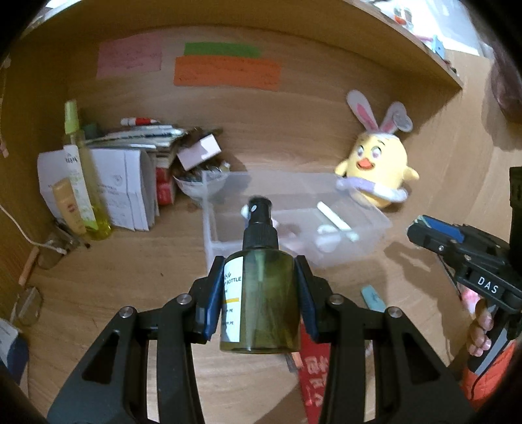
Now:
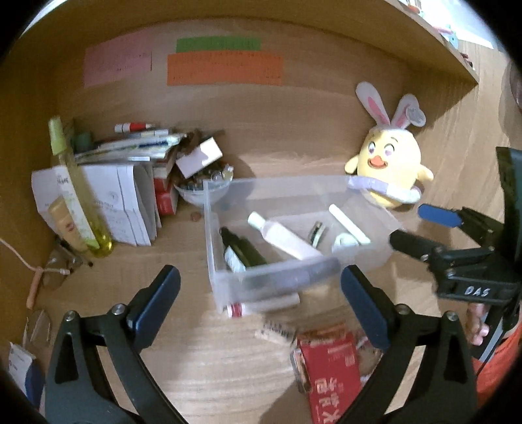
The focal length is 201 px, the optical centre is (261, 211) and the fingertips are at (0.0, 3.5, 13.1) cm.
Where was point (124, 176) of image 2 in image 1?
[130, 160]
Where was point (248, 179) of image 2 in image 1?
[245, 173]
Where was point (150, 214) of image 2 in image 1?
[150, 200]
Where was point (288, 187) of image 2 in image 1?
[279, 183]
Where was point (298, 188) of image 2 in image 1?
[290, 186]
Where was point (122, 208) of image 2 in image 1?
[125, 192]
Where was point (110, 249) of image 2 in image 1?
[108, 233]
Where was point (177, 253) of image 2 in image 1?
[173, 238]
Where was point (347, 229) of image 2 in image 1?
[336, 224]
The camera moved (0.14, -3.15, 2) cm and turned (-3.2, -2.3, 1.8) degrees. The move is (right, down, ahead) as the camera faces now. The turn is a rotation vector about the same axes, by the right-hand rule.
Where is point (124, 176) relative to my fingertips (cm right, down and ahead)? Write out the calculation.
Match in image 1: (130, 160)
Lens distortion: too large to triangulate
Depth by eye ≈ 20.0 cm
Right of the camera ≈ -16.7 cm
Down from the camera ≈ -4.2 cm
Offset = (right, down, depth) − fingertips = (-16.7, -4.2, 20.0) − (0.0, 3.5, 13.1) = (-16.7, -7.7, 6.9) cm
Between the fingers? no
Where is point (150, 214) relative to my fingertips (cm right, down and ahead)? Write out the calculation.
Match in image 1: (150, 200)
Lens distortion: noticeable, but triangulation still works here
With the camera's turn undone = (150, 200) rotated by (3.2, 2.3, -1.8) degrees = (159, 192)
Disparity in y = 192 − 214 = -22 px
Pixels from centre = 192 − 211 = -19 px
Depth = (focal length × move down − pixels from centre × move ahead) / disparity = (201 × (-3.15) − (-19) × 2) / (-22) = (-633.15 − (-38)) / (-22) = -595.15 / (-22) = 27.1 cm
Right of the camera ≈ -16.8 cm
Down from the camera ≈ 0.4 cm
Offset = (right, down, depth) − fingertips = (-16.8, 0.4, 27.1) − (0.0, 3.5, 13.1) = (-16.8, -3.1, 14.0) cm
Between the fingers? no
